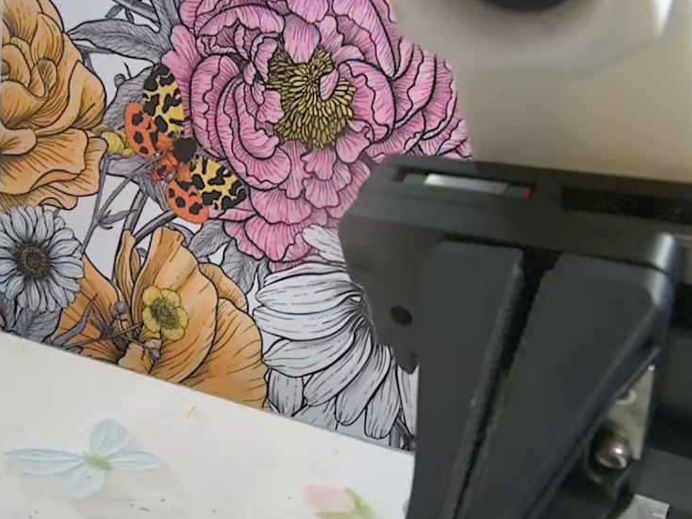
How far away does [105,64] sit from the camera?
0.723 metres

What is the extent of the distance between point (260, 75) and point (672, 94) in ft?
2.036

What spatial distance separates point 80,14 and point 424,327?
70.9 cm

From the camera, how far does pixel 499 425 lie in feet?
0.348

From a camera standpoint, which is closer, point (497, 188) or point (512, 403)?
point (512, 403)

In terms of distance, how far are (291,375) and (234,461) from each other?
0.191 m

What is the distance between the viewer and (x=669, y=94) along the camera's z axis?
106 millimetres

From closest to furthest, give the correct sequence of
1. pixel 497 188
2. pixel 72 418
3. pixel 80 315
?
pixel 497 188, pixel 72 418, pixel 80 315

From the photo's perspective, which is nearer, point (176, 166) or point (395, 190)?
point (395, 190)

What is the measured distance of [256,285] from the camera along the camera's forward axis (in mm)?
728

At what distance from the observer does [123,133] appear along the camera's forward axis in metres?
0.731

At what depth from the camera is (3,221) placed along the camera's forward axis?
77.6cm

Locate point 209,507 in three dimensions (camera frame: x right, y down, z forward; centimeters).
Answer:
(-10.8, 18.3, 48.2)

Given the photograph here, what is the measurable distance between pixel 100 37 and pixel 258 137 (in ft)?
0.628

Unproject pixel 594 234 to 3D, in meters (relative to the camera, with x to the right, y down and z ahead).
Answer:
(0.047, -0.004, 0.120)

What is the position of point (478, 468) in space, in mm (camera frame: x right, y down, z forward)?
(23, 34, 105)

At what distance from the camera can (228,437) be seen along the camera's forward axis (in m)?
0.588

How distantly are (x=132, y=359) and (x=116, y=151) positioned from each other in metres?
0.226

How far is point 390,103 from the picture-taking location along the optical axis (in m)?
0.671

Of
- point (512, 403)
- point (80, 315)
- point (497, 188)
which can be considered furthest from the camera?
point (80, 315)

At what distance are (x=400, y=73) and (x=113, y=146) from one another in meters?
0.324

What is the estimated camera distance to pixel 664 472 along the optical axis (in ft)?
0.446

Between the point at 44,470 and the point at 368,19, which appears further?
the point at 368,19
